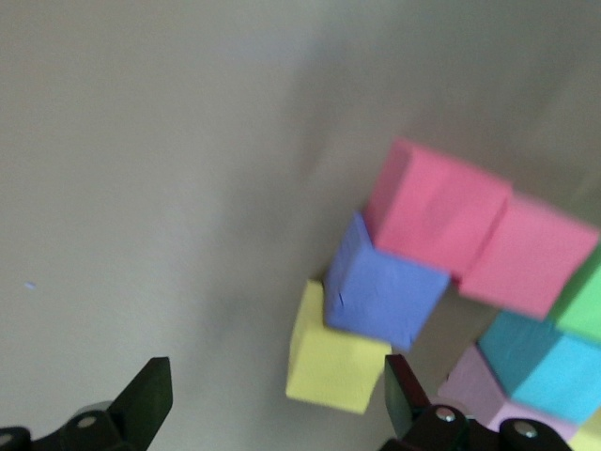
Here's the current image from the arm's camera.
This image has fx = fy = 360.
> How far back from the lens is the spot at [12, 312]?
31.6 cm
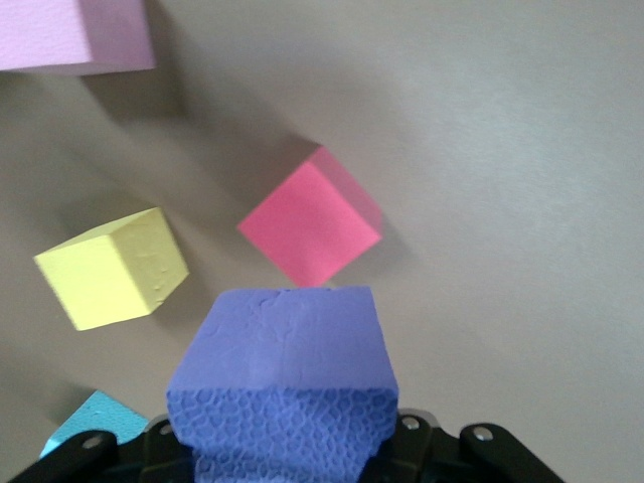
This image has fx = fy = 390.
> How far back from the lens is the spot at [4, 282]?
34.0 cm
